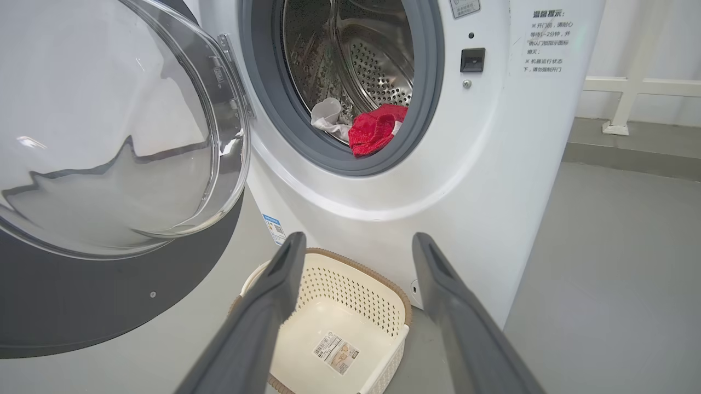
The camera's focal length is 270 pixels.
**Depth-wise, the spot at pixel (609, 162) or the clothes located at (375, 128): which comes first? Tell me briefly.**
The clothes located at (375, 128) are closer to the camera.

**Find the distance between the basket located at (377, 279) and the camera. Measure in centimeters. Tell me briefly.**
48 centimetres or so.

**camera-to-spot at pixel (605, 324) minus camera-to-spot at pixel (461, 186) in centimeters? Tell me briefly.**
The spot at pixel (605, 324) is farther by 16 centimetres.

**Which is nearer to the camera, would you say: the spot at pixel (287, 206) or the spot at pixel (488, 115)? Tell me briefly.**
The nearer one is the spot at pixel (488, 115).

**For this image, determine the depth of the spot at pixel (544, 143). Measure in centimeters. Tell me briefly.**
25 centimetres.

**If I'm looking through this camera, how far away is the spot at pixel (360, 201) in centimeters? Tell me briefly.**
Somewhere near 47 centimetres.

